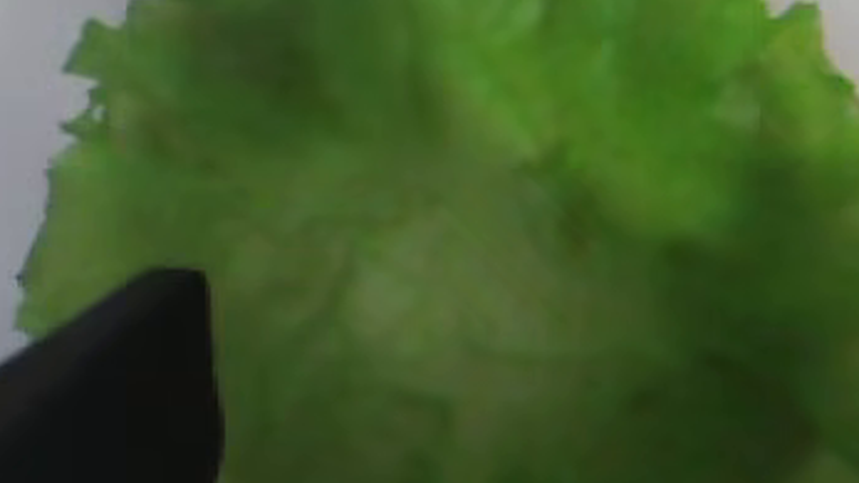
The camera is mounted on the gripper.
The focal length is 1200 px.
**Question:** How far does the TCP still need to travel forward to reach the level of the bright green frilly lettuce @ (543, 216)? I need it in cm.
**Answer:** 2.4 cm.

